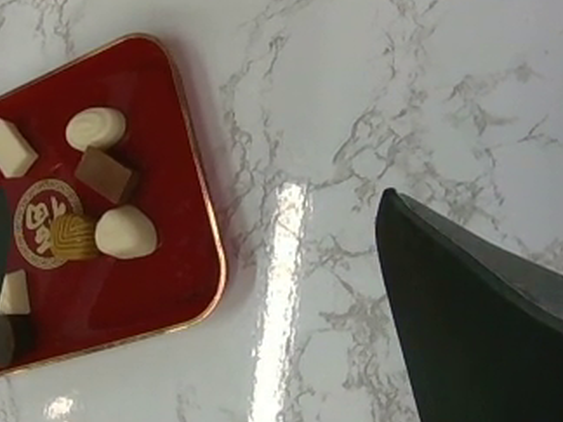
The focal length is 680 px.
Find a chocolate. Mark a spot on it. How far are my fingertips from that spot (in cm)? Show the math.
Where the fingertips would meet: pixel (189, 209), depth ≈ 14.9 cm
Chocolate: pixel (96, 125), depth ≈ 40.4 cm
Ahead = object depth - fingertip depth = 40.4 - 14.9 = 25.5 cm
Right of the fingertips ≈ -5.9 cm
Down from the fingertips ≈ -1.4 cm
Distance = √(ahead² + right² + down²) = √(25.5² + (-5.9)² + (-1.4)²) = 26.2 cm
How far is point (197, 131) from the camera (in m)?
0.39
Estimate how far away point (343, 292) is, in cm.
33.5
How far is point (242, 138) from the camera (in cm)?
37.5
